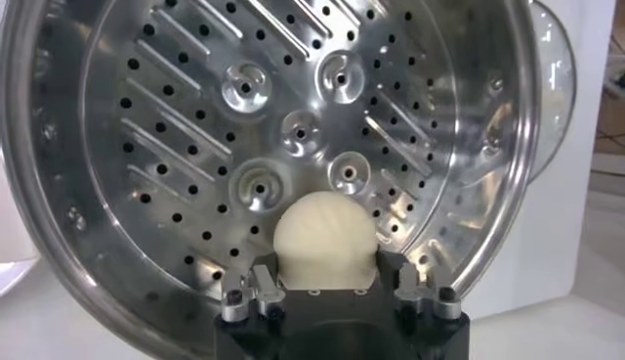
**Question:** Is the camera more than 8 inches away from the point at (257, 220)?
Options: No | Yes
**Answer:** Yes

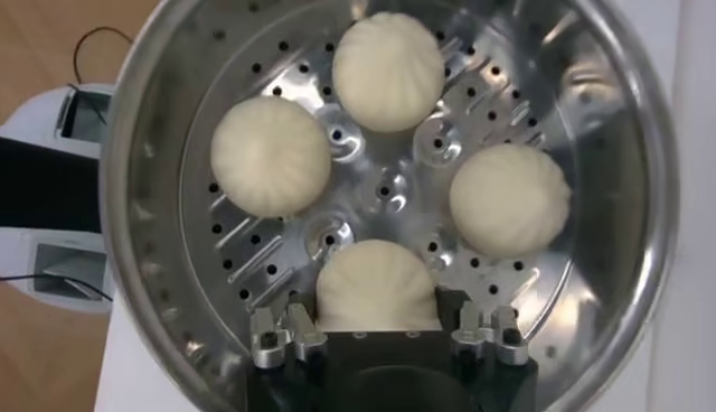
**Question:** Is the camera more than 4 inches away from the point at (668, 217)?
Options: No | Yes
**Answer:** Yes

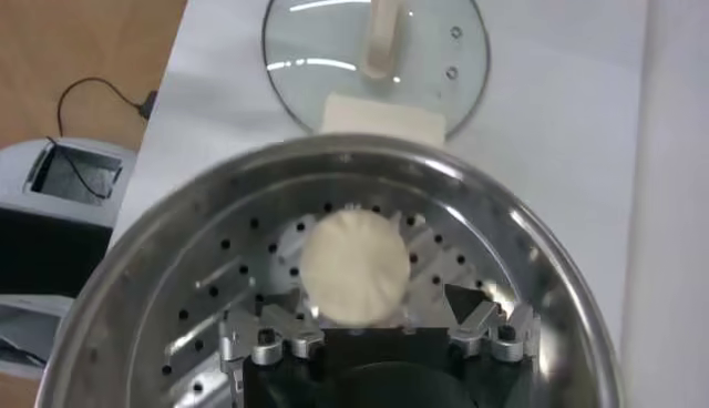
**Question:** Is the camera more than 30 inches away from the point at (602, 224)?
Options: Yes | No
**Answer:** No

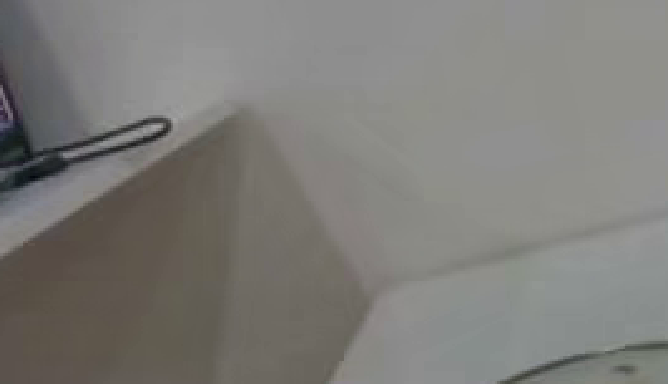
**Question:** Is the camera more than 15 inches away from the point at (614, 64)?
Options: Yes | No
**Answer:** Yes

